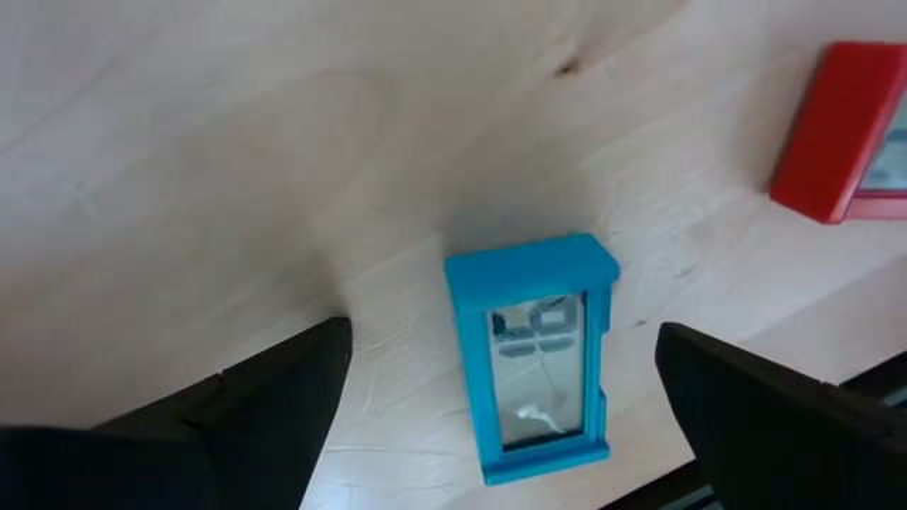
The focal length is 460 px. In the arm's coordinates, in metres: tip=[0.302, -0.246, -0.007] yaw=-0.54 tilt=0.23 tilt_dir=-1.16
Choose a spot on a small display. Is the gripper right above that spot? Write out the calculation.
Small display: pixel (536, 327)
Going straight down, the gripper lands at: (500, 339)
Error right in the picture ≈ 0.007 m
Error up in the picture ≈ 0.005 m
Picture right, in the arm's axes = (cos(yaw), sin(yaw)) = (cos(-0.54), sin(-0.54)) = (0.858, -0.514)
Picture up, in the arm's axes = (-sin(yaw), cos(yaw)) = (0.514, 0.858)
Move = error right * picture right + error up * picture up = 0.007 * (0.858, -0.514) + 0.005 * (0.514, 0.858) = (0.009, 0.001) m
Goal = tip + move = (0.302, -0.246) + (0.009, 0.001) = (0.311, -0.245) m
Distance to move = sqrt(0.009^2 + 0.001^2) = 0.009 m
Lined up (within 0.02 m)? 0.009 < 0.02, so yes
